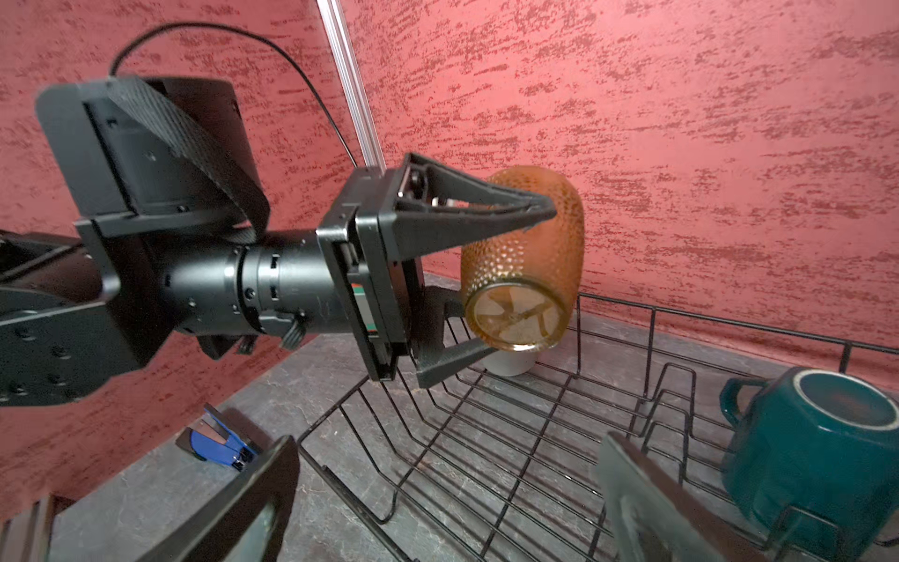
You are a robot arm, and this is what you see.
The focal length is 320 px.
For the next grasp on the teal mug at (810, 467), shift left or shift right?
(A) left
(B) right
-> (B)
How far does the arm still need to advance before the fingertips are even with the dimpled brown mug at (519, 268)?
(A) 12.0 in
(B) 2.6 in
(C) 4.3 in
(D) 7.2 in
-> (B)
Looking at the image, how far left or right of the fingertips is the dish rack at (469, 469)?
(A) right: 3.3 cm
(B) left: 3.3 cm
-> (A)
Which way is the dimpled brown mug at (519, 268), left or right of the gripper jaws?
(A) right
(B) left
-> (A)
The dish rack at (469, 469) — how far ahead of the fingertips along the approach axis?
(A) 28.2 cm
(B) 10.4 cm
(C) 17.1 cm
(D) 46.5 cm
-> (C)
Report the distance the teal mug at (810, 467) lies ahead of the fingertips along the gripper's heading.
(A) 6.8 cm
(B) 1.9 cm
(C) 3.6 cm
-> (A)
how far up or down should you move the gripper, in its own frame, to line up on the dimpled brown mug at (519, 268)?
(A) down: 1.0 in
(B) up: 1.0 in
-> (B)
